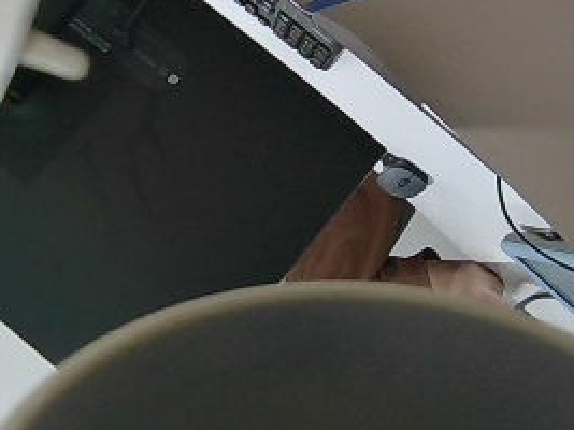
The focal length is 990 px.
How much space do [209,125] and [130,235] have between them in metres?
0.12

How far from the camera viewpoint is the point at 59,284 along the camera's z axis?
801 mm

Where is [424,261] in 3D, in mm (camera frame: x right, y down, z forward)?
(244, 82, 1776)

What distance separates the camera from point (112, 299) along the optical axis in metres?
0.80

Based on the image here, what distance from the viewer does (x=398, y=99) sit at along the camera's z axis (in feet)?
3.86

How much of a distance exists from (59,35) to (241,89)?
164 mm

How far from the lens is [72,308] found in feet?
2.62

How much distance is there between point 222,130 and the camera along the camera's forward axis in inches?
32.97

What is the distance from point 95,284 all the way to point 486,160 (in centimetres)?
33.1

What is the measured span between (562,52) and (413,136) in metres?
0.69

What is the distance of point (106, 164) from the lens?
2.701 feet

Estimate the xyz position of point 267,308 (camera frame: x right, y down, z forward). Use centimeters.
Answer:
(-0.3, 1.6, 16.9)

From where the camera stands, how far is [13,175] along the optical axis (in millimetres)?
817

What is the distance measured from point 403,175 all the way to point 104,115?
62.2 centimetres

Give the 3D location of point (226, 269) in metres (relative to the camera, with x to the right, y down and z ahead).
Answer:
(-0.050, 0.045, 0.815)

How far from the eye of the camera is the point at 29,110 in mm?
829

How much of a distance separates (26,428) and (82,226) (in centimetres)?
67.5

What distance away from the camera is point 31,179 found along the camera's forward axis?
816 mm
